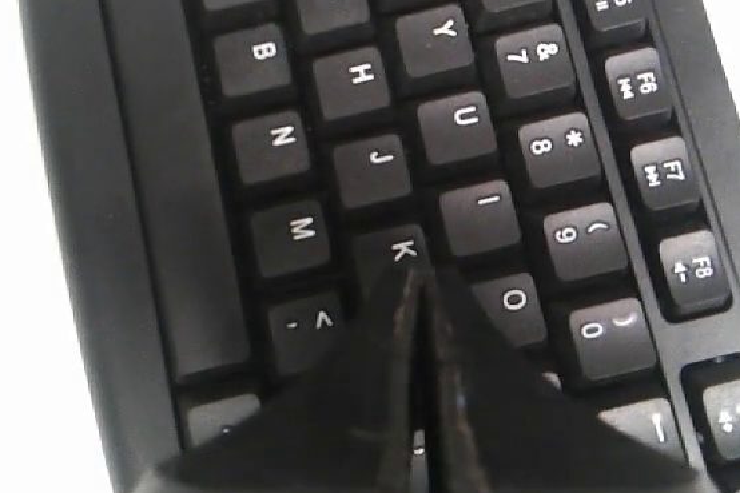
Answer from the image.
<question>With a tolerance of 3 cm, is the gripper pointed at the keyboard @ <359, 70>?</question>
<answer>no</answer>
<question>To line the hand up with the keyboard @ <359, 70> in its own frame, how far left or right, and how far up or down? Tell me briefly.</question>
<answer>You'd move 1.2 cm to the left and 4.5 cm up.</answer>
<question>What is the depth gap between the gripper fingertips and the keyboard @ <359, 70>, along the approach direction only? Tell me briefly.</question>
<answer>3.3 cm from the fingertips.</answer>
